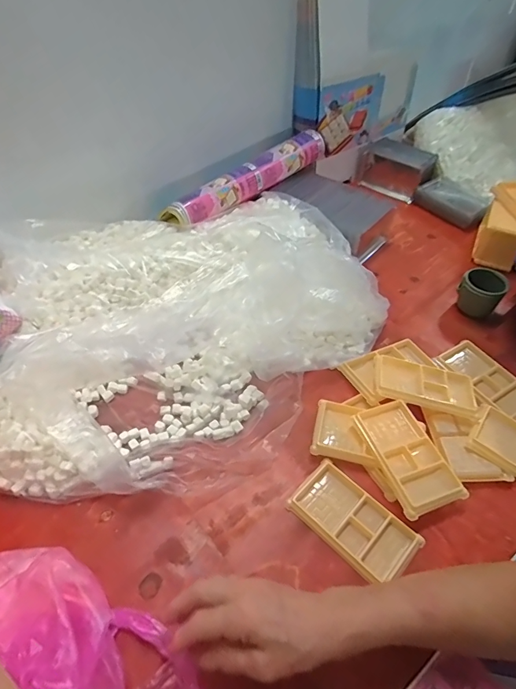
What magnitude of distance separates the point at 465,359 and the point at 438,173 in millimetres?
511

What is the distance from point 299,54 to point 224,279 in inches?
19.26

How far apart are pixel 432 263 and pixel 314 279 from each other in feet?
1.01

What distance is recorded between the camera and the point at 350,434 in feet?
1.79

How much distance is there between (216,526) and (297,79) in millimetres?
816

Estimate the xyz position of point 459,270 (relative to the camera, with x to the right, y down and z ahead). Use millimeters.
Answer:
(374, -137, 781)

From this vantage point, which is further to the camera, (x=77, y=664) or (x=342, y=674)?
(x=342, y=674)

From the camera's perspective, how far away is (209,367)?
23.98 inches

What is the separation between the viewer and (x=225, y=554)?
0.45 metres

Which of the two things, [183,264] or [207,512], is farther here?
[183,264]

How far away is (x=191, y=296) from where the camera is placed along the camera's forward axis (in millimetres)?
648

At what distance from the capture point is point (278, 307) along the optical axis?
0.64 metres

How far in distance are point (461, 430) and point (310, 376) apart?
0.689 ft

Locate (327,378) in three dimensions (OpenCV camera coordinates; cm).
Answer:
(10.0, 5.0, 61.1)

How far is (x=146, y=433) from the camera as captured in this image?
540mm

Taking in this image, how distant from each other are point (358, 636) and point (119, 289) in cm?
52.2

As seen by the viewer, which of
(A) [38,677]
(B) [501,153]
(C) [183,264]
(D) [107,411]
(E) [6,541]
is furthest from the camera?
(B) [501,153]

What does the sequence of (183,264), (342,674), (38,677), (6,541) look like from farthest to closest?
(183,264), (6,541), (342,674), (38,677)

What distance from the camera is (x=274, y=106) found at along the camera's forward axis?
0.87 meters

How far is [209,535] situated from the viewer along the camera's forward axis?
47.0 cm

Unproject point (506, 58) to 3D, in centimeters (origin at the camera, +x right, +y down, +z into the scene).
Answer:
(81.9, -94.3, 138.9)

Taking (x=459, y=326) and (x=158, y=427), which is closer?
(x=158, y=427)

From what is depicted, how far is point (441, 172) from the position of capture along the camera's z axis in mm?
942
